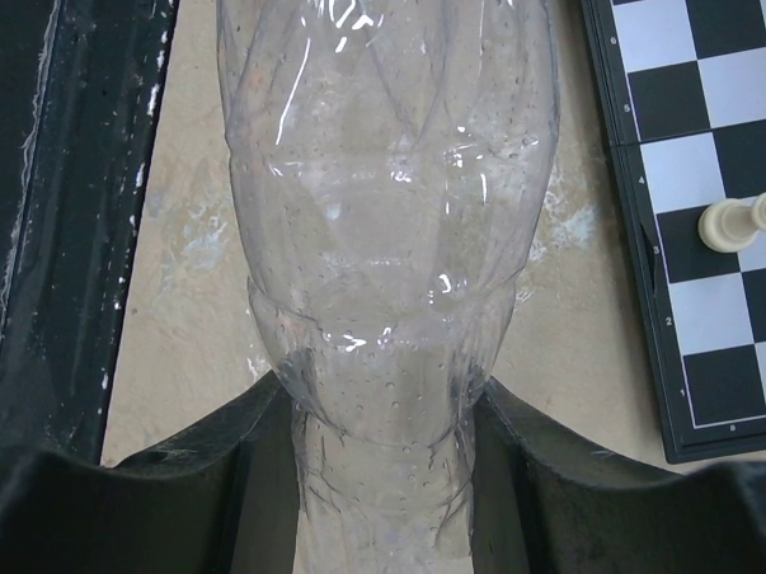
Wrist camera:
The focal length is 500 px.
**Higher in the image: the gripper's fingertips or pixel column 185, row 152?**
pixel column 185, row 152

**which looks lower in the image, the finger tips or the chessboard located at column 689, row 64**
the finger tips

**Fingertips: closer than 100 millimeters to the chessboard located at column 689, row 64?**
no

